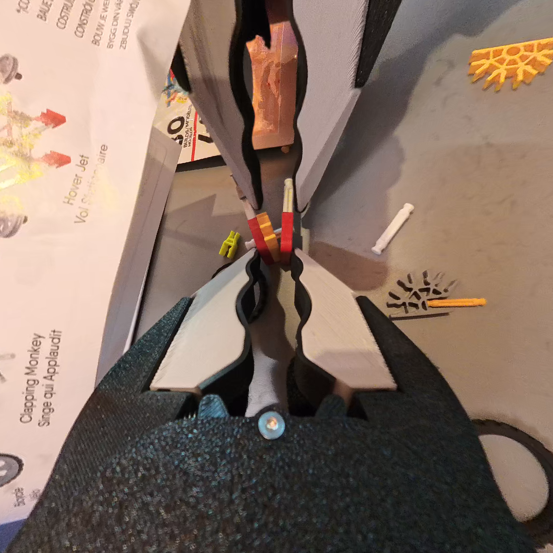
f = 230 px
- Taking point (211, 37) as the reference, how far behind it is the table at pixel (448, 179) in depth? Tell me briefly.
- 5 cm behind.
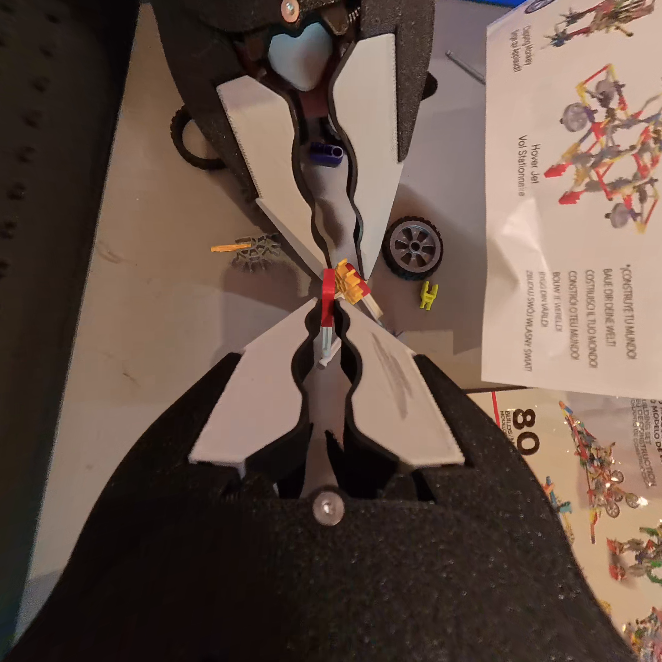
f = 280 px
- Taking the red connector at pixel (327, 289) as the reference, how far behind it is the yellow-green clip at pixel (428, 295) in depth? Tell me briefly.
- 6 cm behind.
